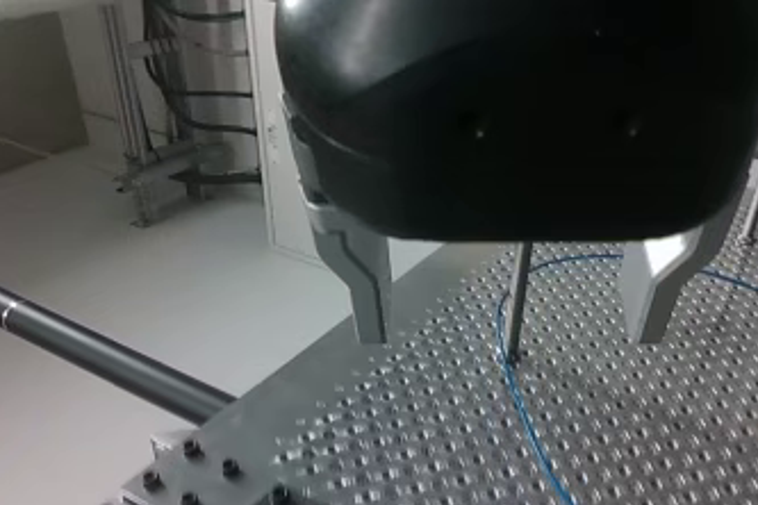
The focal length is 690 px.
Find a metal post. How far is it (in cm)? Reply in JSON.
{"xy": [108, 358], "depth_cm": 53.1}
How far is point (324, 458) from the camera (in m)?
0.418
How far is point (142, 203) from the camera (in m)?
2.032
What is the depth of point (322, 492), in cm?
39.5
